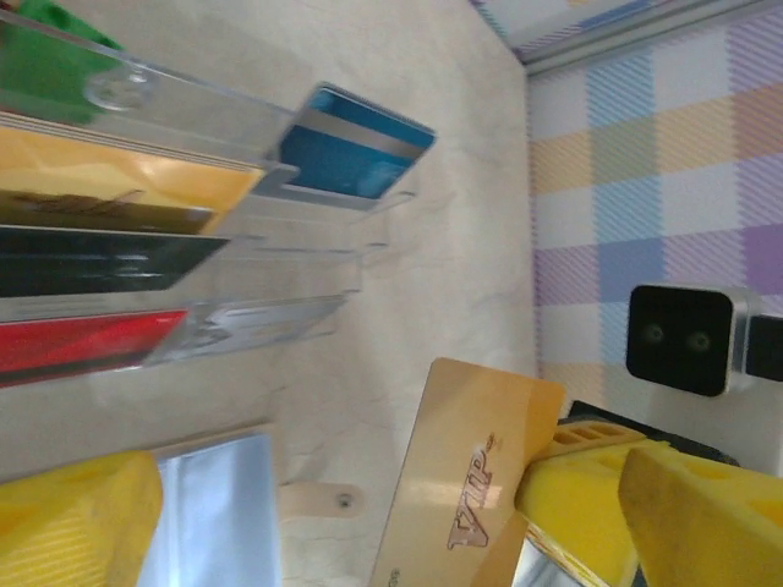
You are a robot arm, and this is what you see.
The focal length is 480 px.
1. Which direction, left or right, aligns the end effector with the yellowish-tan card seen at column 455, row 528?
right
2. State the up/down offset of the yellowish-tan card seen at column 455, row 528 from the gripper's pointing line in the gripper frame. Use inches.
down: 1.6 in
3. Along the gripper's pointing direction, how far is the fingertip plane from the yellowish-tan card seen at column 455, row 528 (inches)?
roughly 0.8 in
